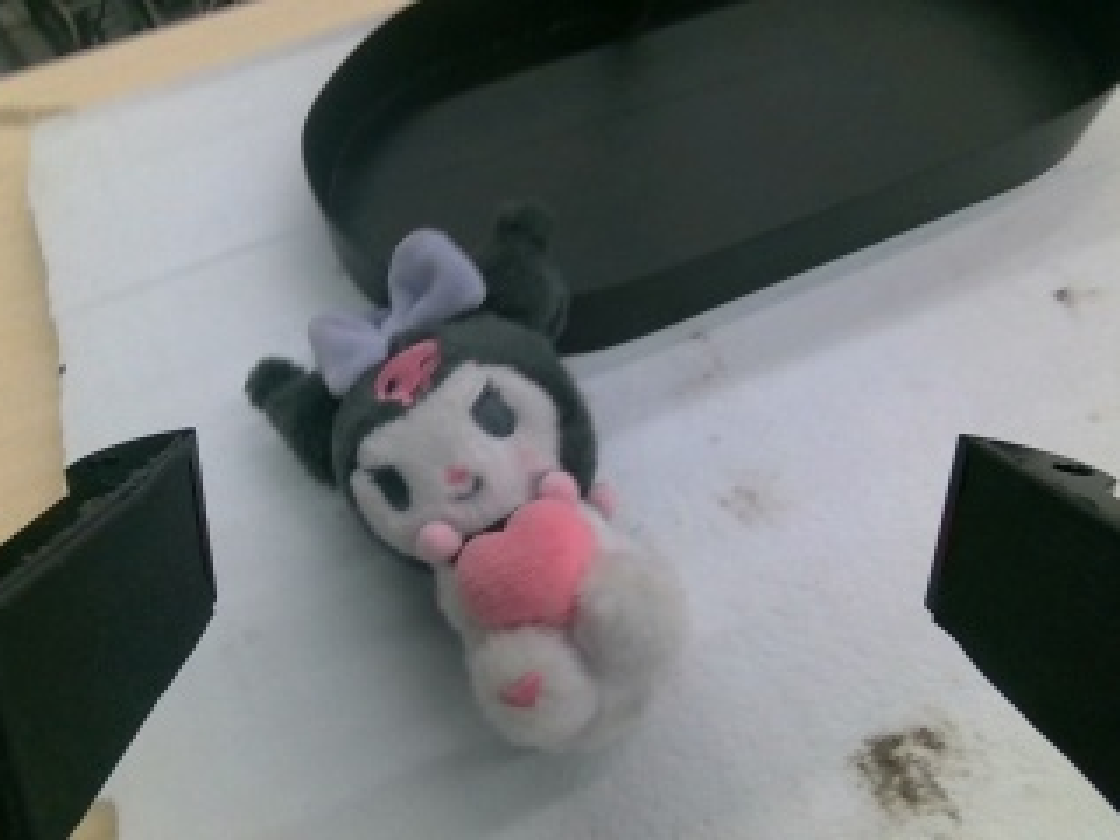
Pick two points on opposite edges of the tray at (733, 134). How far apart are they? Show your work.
Real size ≈ 24.2 cm
Opposite edges: (309, 175), (1034, 175)
Size in pixels = 1034 − 309 = 725 px
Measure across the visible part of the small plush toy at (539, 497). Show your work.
Real size ≈ 11.1 cm
Opposite edges: (388, 294), (668, 670)
Size in pixels = √((668 − 388)² + (670 − 294)²) = 469 px
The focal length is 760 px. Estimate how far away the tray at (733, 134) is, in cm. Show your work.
Depth = focal length × real size ÷ size in pixels = 760 × 24.2 ÷ 725 = 25.4 cm
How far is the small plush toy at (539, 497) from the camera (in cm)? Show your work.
Depth = focal length × real size ÷ size in pixels = 760 × 11.1 ÷ 469 = 18.0 cm
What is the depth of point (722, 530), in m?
0.208
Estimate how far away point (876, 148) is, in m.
0.271
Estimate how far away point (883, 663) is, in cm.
18.8
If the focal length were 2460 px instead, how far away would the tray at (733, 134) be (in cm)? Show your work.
Depth = focal length × real size ÷ size in pixels = 2460 × 24.2 ÷ 725 = 82.1 cm
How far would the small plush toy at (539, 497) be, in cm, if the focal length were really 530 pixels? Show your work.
Depth = focal length × real size ÷ size in pixels = 530 × 11.1 ÷ 469 = 12.5 cm
